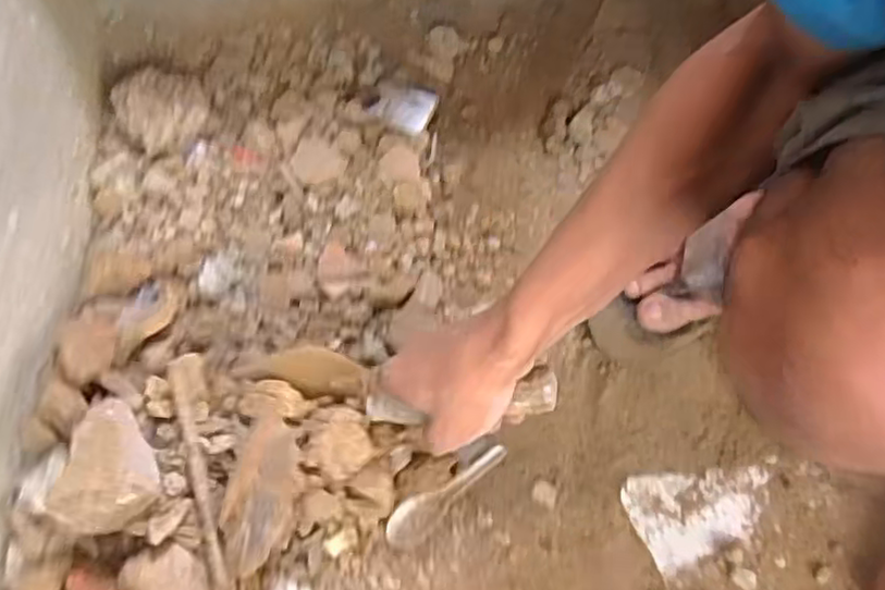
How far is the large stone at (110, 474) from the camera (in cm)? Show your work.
Opposite edges: (103, 398), (103, 534)
True span across the line of sight ≈ 8.8 cm
Span in pixels = 534 - 398 = 136 px
Focal length ≈ 720 px
Distance = focal length × true span / span in pixels = 720 × 8.8 / 136 = 46.6 cm
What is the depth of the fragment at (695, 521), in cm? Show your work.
Opposite edges: (619, 500), (766, 500)
True span across the line of sight ≈ 12.2 cm
Span in pixels = 766 - 619 = 147 px
Distance = focal length × true span / span in pixels = 720 × 12.2 / 147 = 59.8 cm
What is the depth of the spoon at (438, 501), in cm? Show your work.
Opposite edges: (388, 544), (490, 443)
True span across the line of sight ≈ 11.8 cm
Span in pixels = √((490 - 388)² + (544 - 443)²) = 144 px
Distance = focal length × true span / span in pixels = 720 × 11.8 / 144 = 59.0 cm
